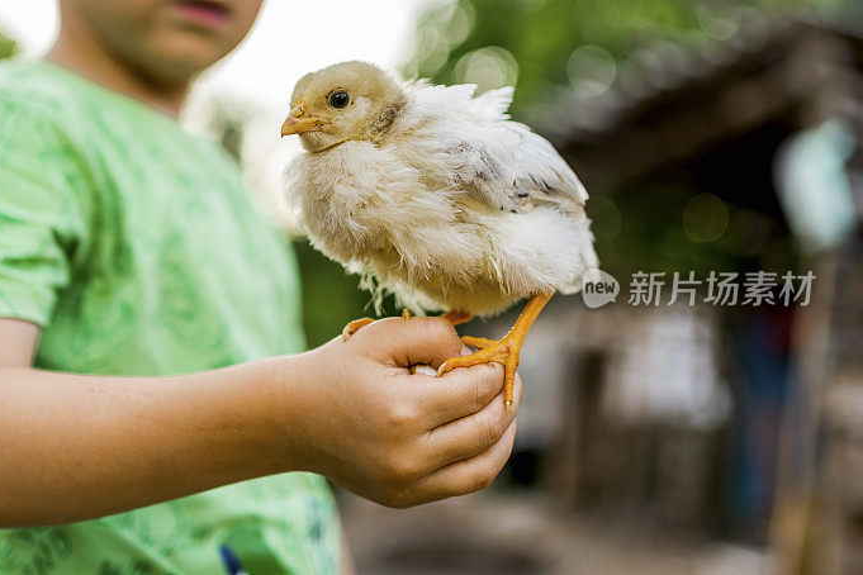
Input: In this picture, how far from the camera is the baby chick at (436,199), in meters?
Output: 0.419 m or so.
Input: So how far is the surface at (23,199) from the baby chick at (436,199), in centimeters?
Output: Around 17.8 cm.
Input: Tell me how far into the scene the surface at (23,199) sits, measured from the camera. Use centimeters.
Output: Depth: 46.8 cm.
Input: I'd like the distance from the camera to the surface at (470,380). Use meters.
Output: Roughly 0.403 m.
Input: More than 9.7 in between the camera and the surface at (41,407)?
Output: yes
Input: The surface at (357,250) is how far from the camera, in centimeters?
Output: It's about 43.4 cm away.
